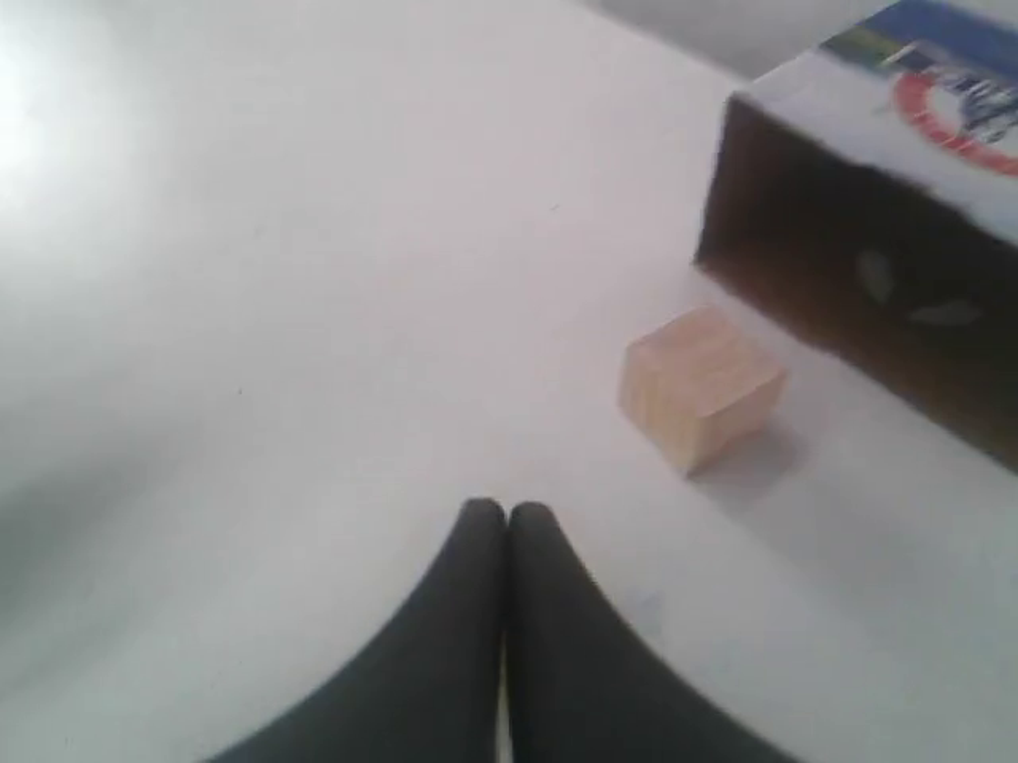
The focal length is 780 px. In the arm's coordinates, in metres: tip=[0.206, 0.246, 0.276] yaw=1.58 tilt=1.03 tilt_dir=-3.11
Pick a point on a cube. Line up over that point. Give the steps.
Cube: pixel (702, 388)
Going straight down, the gripper lands: below the image
Offset right in the image ≈ 0.100 m
Offset up in the image ≈ 0.189 m
Image right, in the arm's axes = (cos(yaw), sin(yaw)) = (cos(1.58), sin(1.58)) = (-0.009, 1.000)
Image up, in the arm's axes = (-sin(yaw), cos(yaw)) = (-1.000, -0.009)
Move = offset right · image right + offset up · image up = 0.100 · (-0.009, 1.000) + 0.189 · (-1.000, -0.009) = (-0.190, 0.098) m
Goal = tip + move = (0.206, 0.246) + (-0.190, 0.098) = (0.016, 0.344) m
Distance to move = √((-0.190)² + 0.098²) = 0.214 m
Already lined up (within 0.02 m)? 0.214 ≥ 0.02, so no
